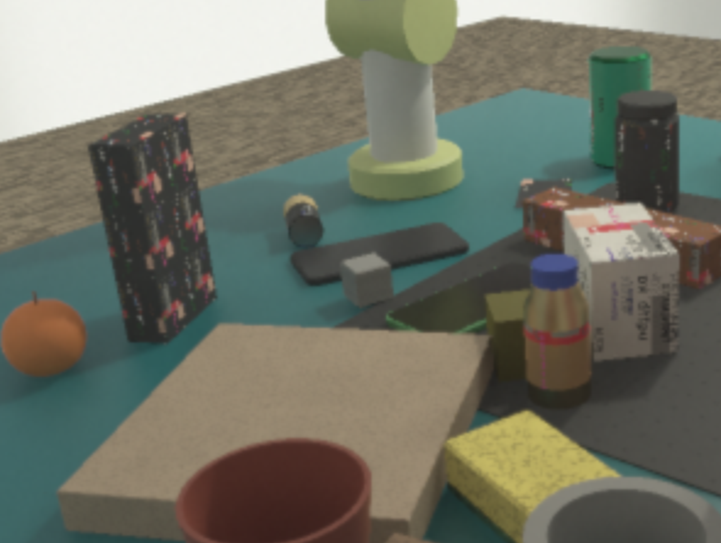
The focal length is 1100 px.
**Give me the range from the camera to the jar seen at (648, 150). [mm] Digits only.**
994

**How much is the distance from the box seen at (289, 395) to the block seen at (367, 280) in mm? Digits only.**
196

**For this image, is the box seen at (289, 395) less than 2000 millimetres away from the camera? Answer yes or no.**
yes

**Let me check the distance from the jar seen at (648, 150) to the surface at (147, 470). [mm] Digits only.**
561

